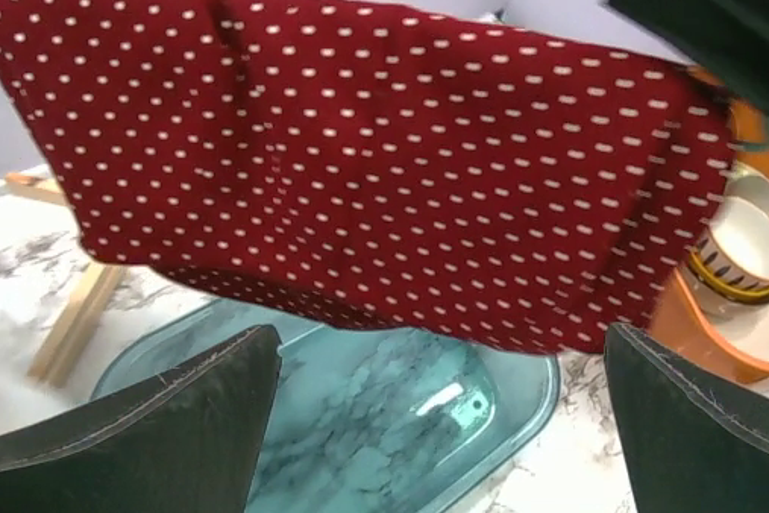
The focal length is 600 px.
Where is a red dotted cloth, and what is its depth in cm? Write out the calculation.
Position in the image: (342, 163)
Opposite edges: (25, 120), (712, 211)
Size in the image = sqrt((712 - 25)**2 + (211 - 120)**2) = 693 px
Real size ~ 31.9 cm
Depth = focal length * real size / size in the image = 600 * 31.9 / 693 = 27.6 cm
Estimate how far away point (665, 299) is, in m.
0.559
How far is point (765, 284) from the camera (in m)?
0.612
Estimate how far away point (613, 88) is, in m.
0.239
